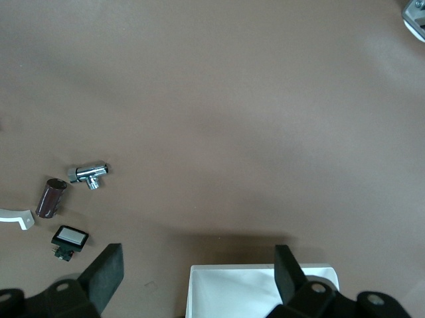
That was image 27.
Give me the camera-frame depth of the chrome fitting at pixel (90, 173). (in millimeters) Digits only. 406
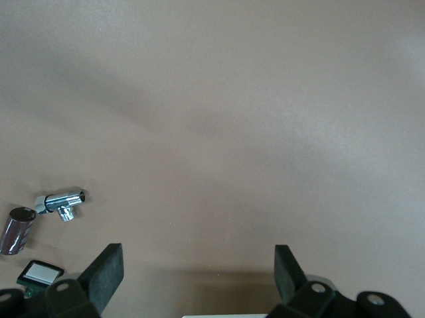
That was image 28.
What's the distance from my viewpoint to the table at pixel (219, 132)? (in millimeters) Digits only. 343
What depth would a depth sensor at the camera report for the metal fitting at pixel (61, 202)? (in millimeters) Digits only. 337
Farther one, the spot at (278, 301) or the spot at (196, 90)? spot at (278, 301)
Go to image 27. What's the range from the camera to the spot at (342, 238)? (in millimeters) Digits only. 545
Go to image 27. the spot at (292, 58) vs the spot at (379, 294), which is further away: spot at (292, 58)
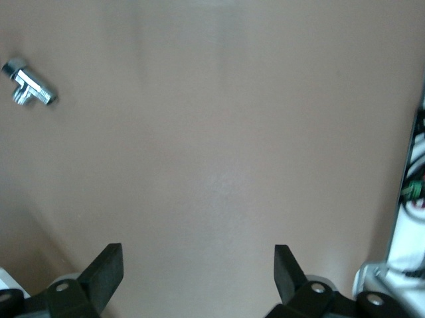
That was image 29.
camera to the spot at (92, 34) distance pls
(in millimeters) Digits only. 309
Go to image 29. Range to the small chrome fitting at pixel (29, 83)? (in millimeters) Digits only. 306
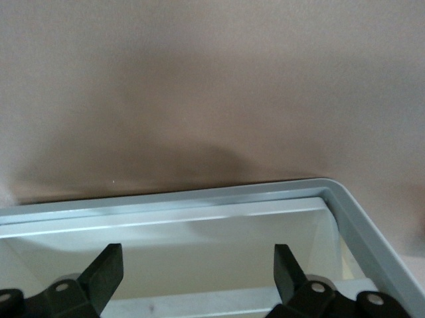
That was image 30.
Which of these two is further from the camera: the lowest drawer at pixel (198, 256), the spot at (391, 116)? lowest drawer at pixel (198, 256)
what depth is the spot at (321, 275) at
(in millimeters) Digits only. 213
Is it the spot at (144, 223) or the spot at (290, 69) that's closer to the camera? spot at (290, 69)
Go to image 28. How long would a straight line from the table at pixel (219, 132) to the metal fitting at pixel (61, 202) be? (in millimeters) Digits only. 228
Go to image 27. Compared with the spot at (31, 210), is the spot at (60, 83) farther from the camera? No.
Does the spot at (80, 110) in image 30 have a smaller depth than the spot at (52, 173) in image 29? Yes.
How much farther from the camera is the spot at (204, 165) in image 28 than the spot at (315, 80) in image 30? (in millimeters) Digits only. 198
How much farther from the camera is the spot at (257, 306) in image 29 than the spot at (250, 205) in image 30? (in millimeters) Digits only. 249
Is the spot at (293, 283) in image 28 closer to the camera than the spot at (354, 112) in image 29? Yes.
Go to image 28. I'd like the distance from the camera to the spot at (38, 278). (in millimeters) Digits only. 367
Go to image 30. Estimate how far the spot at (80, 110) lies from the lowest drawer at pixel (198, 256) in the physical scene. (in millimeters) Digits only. 145
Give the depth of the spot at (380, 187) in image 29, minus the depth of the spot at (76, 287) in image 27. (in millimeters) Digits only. 281
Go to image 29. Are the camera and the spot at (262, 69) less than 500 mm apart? Yes.
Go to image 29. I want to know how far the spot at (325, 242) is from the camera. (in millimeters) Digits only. 408
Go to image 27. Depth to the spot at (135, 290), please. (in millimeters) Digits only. 523
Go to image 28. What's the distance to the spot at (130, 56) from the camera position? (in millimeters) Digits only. 301
